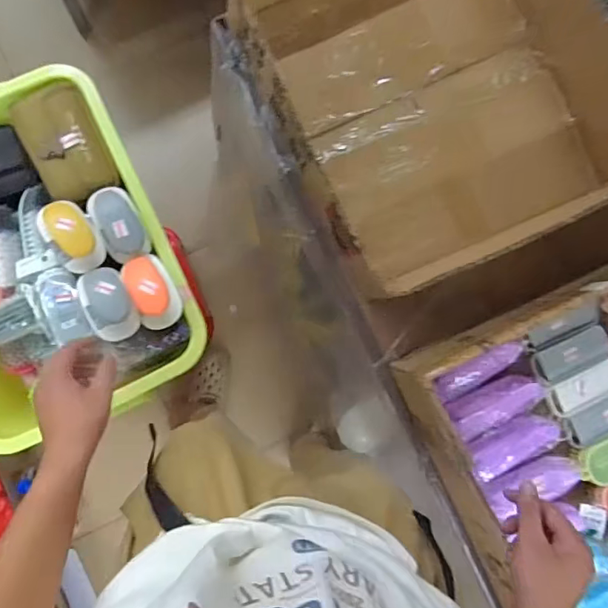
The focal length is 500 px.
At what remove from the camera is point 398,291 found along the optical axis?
62.7 centimetres

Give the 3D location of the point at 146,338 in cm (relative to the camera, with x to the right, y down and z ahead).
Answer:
(-22.9, 5.0, 69.9)

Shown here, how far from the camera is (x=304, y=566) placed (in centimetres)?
39.0

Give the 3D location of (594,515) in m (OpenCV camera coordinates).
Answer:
(0.398, 0.294, 0.751)

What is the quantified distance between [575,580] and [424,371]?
24.8 centimetres

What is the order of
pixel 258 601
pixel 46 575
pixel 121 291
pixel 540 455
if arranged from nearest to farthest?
pixel 258 601
pixel 46 575
pixel 121 291
pixel 540 455

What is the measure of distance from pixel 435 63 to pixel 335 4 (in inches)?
6.93

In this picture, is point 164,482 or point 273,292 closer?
point 164,482

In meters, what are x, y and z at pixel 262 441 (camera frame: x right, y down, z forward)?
(-0.136, 0.425, 1.549)

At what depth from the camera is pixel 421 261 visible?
2.684 ft

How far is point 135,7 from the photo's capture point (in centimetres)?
142.3

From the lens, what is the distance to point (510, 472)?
719 mm

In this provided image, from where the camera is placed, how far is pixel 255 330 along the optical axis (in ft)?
4.824

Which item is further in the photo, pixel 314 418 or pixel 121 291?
pixel 314 418

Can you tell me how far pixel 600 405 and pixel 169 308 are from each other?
63.1 cm

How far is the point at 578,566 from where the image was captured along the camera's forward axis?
52.8cm

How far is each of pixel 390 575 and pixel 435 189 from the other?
56.8cm

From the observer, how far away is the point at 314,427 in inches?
56.63

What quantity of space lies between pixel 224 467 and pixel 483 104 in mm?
667

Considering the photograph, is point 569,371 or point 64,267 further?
point 569,371

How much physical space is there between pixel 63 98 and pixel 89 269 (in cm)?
25.0

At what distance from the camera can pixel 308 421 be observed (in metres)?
1.458

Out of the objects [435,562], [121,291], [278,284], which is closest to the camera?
[435,562]
